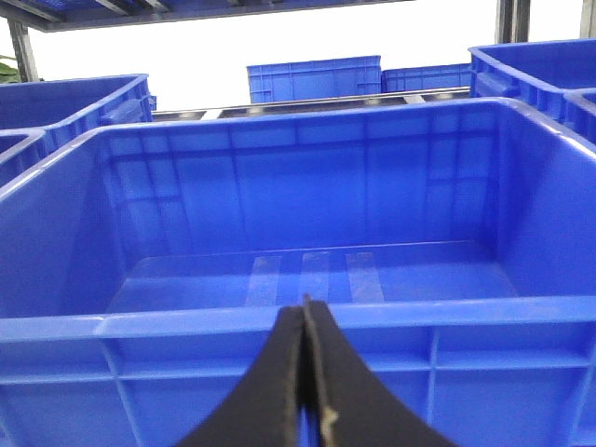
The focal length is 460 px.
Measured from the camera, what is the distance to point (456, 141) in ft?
1.550

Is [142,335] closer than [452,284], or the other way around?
[142,335]

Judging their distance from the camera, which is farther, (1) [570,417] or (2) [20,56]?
(2) [20,56]

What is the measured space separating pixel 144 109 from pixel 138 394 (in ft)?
2.022

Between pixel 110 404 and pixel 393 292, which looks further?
pixel 393 292

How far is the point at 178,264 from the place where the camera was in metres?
0.528

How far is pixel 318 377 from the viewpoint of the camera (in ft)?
0.264

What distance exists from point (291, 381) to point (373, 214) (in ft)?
1.449

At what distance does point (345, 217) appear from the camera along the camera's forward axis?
0.514 metres

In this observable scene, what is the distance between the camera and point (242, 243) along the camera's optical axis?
1.744 feet

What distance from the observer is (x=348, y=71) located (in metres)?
1.497

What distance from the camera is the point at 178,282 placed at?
1.634ft

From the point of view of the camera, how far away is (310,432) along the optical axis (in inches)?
3.87

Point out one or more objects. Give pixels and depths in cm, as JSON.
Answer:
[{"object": "empty blue box", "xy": [307, 270], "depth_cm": 50.1}]

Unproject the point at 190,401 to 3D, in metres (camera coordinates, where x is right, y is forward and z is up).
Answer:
(-0.048, 0.213, -0.087)

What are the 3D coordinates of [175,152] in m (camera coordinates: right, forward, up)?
(-0.126, 0.485, 0.064)

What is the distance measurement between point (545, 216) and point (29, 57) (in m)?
2.279

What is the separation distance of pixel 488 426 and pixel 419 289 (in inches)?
9.84
